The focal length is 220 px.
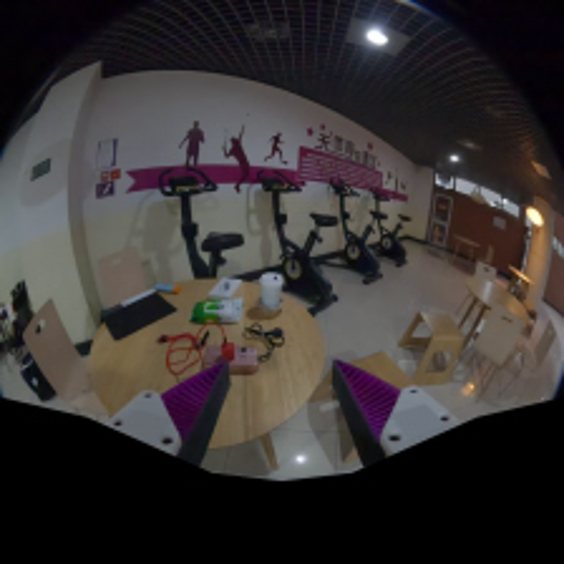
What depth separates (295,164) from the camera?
277.8 cm

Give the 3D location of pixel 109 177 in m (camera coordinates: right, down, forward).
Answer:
(-1.634, -0.980, 1.390)

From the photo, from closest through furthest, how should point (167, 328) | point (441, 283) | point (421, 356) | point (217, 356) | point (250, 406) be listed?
point (250, 406) → point (217, 356) → point (167, 328) → point (421, 356) → point (441, 283)

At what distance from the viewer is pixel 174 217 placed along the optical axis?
2.058 meters

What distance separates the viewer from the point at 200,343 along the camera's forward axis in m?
0.677

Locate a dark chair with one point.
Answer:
[36,383]

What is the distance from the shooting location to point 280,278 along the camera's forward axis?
854mm

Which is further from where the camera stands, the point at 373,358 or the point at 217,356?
the point at 373,358

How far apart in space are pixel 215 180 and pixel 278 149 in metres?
0.961

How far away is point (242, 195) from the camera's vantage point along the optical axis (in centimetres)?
247.9

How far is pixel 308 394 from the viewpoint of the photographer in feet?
1.764

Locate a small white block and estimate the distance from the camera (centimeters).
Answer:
(245, 353), 62.7 centimeters

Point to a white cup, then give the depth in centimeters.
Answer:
(270, 290), 83.5 centimeters

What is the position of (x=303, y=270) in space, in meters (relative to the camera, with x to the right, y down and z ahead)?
(0.239, -0.119, 2.493)

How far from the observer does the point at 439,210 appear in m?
5.704

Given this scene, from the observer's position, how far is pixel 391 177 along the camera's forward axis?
15.364 ft

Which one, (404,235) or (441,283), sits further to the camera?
(404,235)

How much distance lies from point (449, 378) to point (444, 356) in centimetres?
37.9

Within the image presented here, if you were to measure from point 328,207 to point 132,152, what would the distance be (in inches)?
120.33

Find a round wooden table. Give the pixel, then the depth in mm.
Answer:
[283, 383], 569 mm

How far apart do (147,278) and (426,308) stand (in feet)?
11.578
